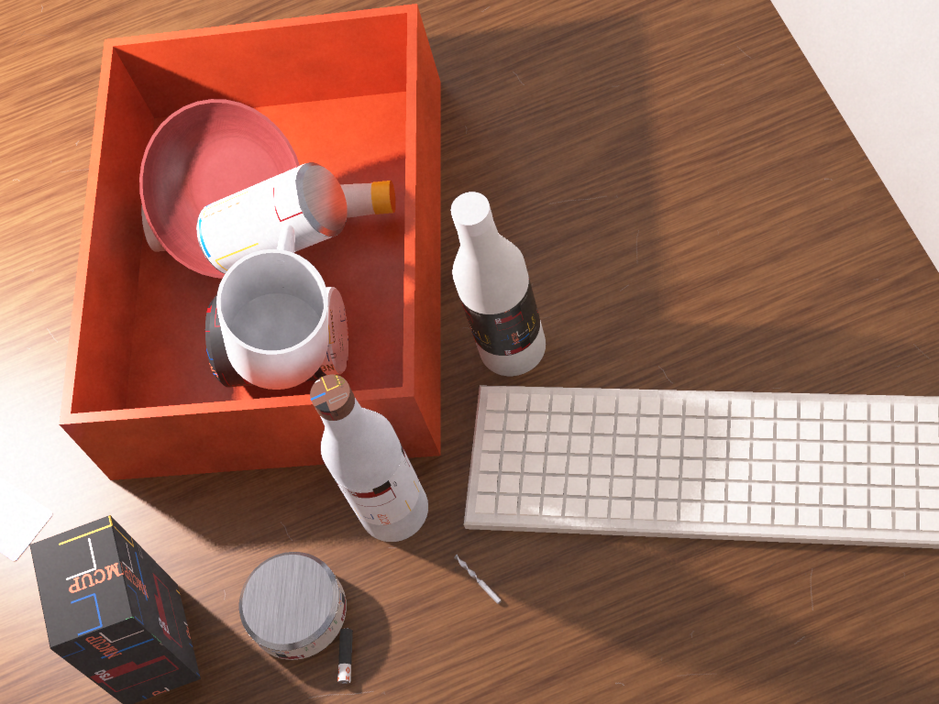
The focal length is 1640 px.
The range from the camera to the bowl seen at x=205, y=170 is 1.50 m.
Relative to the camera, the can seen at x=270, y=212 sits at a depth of 1.38 m.
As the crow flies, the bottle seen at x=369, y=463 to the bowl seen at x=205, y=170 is 0.38 m.
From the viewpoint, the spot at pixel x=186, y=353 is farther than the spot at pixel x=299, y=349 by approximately 0.22 m.
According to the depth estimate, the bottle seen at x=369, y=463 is 1.26 m from the camera.
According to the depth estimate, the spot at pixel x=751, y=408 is 1.38 m from the camera.
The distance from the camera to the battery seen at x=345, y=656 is 1.34 m.
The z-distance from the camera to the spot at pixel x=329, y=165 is 1.58 m.
